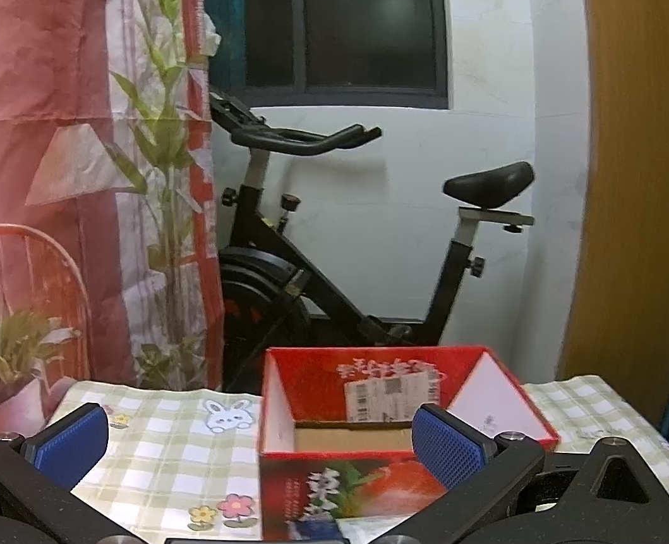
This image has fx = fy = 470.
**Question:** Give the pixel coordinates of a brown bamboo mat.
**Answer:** Not visible.

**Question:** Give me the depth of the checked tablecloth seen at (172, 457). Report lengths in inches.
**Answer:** 22.1 in.

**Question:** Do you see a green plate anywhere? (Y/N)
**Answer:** N.

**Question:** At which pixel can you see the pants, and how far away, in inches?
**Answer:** Not in this picture.

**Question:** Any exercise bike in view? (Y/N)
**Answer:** Y.

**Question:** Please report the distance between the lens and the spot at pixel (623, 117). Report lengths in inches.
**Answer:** 29.7 in.

